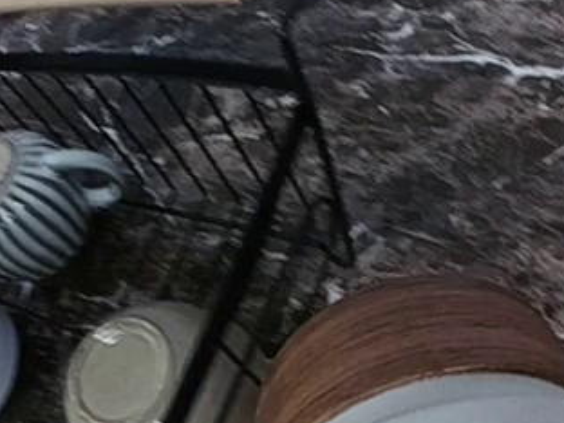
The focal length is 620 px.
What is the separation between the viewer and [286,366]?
11.1 centimetres

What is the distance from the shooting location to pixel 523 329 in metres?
0.101

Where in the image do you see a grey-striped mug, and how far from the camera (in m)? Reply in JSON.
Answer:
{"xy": [18, 206], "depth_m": 0.357}

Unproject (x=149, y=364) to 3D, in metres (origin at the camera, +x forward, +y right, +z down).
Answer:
(0.280, -0.062, 0.071)

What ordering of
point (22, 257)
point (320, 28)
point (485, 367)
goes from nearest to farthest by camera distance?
1. point (485, 367)
2. point (22, 257)
3. point (320, 28)

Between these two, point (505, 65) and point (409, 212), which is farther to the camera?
point (505, 65)

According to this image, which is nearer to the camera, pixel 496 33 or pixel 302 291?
pixel 302 291

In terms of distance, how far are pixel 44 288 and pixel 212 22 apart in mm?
274

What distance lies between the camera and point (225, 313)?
21.1 cm

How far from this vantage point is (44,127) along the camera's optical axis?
0.536 metres

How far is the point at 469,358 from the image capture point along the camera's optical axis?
90 millimetres

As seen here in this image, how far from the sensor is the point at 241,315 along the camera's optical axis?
38.1 cm

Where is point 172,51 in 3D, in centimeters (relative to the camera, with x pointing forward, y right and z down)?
(53.4, -9.6, -14.3)

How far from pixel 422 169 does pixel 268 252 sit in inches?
4.46

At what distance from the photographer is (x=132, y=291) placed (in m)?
0.413

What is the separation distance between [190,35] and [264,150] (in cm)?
16.5

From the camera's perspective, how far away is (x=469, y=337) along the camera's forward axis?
0.312 feet

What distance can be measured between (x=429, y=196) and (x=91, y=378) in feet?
0.755
